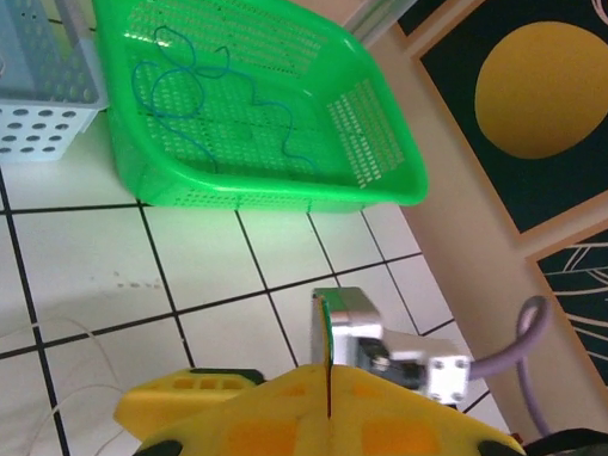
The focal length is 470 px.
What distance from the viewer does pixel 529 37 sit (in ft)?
2.009

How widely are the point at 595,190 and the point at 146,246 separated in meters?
0.530

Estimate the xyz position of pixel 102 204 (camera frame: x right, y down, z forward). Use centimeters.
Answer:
(-16.4, -1.9, 38.8)

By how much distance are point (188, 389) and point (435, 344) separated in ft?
0.396

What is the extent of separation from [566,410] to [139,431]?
59.3cm

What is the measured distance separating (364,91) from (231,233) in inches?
11.43

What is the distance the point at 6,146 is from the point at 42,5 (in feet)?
0.426

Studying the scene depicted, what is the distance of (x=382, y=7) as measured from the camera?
73.0cm

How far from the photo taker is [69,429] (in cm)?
30.1

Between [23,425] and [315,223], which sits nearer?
[23,425]

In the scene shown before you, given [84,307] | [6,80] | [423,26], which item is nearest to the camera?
[84,307]

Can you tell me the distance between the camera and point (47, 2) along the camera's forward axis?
384mm

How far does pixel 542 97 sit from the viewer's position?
0.607 m

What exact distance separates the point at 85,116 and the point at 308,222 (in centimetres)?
27.3

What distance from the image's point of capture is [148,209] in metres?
0.414

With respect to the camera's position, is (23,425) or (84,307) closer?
(23,425)

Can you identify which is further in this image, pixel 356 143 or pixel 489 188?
pixel 489 188

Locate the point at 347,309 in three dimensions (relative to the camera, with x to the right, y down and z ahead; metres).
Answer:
(0.018, 0.033, 0.193)

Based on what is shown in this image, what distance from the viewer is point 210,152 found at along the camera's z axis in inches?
19.21

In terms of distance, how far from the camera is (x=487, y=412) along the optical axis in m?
0.591

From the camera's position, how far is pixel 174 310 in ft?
1.264

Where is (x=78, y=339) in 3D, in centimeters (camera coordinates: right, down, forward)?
(-15.5, 7.7, 32.9)

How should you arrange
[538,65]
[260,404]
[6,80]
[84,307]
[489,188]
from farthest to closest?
[489,188], [538,65], [6,80], [84,307], [260,404]
